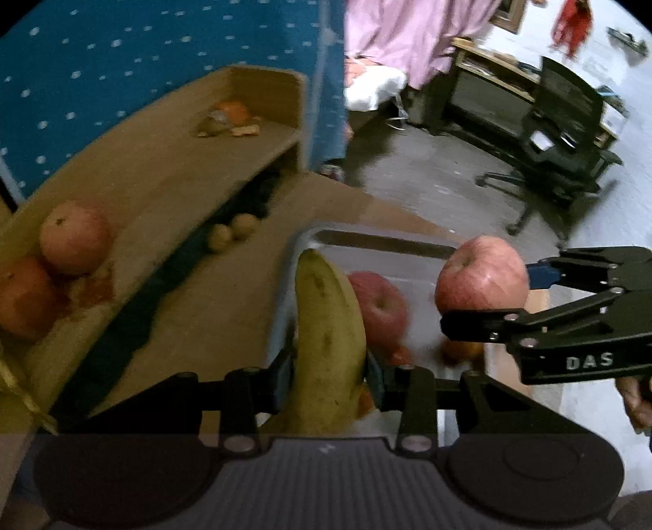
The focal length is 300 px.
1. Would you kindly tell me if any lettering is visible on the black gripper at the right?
Yes, the letters "DAS" are printed on it.
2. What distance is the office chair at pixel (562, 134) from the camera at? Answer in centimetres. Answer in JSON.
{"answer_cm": 98}
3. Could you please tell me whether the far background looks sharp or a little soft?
A little soft
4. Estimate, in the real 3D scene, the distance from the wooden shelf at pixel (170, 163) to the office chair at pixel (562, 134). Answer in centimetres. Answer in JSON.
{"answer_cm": 157}
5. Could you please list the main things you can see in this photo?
Fruit, metal tray, wooden shelf, black grippers, office chair, desk, curtains
